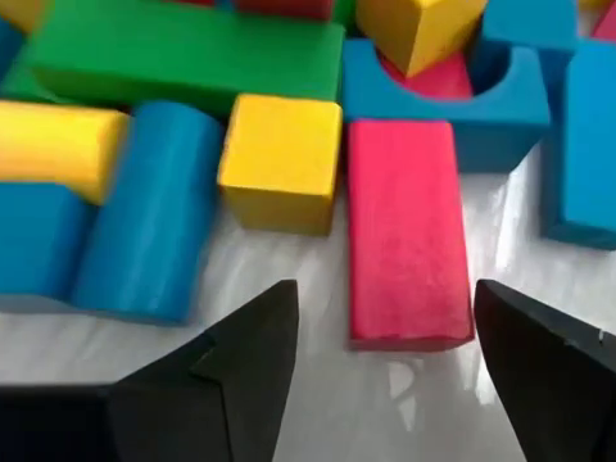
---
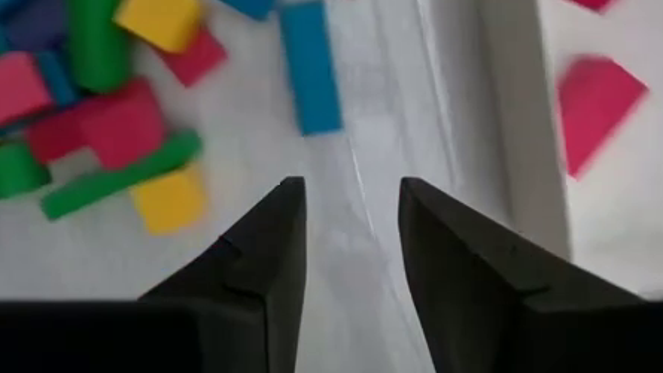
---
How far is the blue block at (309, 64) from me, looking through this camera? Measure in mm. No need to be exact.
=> 271 millimeters
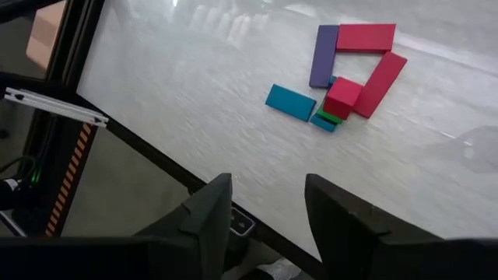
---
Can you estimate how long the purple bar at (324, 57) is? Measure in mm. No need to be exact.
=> 76 millimeters
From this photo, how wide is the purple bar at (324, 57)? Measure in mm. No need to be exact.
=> 25 millimeters
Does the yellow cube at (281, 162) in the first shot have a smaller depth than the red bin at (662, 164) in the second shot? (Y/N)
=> Y
